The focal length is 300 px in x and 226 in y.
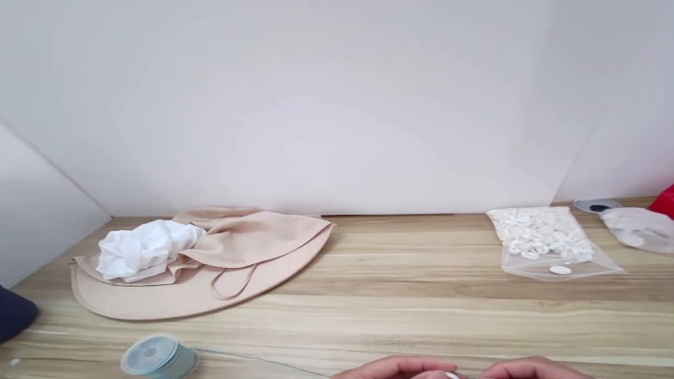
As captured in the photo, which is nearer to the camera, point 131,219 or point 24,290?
point 24,290

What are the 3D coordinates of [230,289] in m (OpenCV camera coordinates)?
(-0.137, 0.167, 0.358)

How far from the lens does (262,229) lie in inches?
17.86

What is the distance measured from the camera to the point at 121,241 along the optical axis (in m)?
0.40

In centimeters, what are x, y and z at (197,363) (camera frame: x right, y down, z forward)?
(-14.3, 22.9, 25.8)

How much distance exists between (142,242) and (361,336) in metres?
0.34

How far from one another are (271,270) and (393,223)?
204mm

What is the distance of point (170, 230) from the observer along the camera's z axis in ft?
1.44

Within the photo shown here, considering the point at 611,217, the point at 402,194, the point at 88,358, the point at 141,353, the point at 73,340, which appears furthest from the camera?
the point at 402,194

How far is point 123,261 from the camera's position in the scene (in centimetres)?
38.8

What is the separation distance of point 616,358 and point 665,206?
0.30 metres

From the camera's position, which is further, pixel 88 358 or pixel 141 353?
pixel 88 358

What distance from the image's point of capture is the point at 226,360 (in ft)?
0.83

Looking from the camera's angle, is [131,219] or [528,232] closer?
[528,232]

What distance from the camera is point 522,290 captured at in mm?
291

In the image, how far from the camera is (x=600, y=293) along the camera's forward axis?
0.27m

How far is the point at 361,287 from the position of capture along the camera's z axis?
0.33 meters

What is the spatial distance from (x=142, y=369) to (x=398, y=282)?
0.28 metres

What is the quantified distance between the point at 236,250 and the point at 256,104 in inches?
42.94

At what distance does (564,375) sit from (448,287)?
168 millimetres

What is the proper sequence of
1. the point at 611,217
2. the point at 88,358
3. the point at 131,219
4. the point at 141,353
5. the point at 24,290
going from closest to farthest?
the point at 141,353 < the point at 88,358 < the point at 611,217 < the point at 24,290 < the point at 131,219

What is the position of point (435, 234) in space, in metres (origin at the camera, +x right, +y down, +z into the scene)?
(0.139, 0.084, 0.408)

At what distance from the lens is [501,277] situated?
12.45 inches
